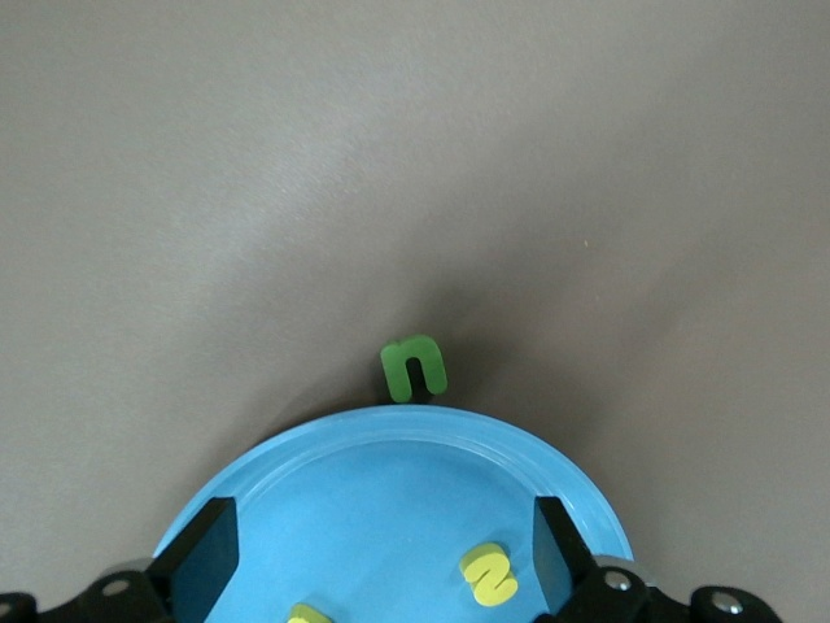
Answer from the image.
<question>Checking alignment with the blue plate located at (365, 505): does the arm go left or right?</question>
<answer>left</answer>
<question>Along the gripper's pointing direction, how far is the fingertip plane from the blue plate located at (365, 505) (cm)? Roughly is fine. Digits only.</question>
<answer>4</answer>
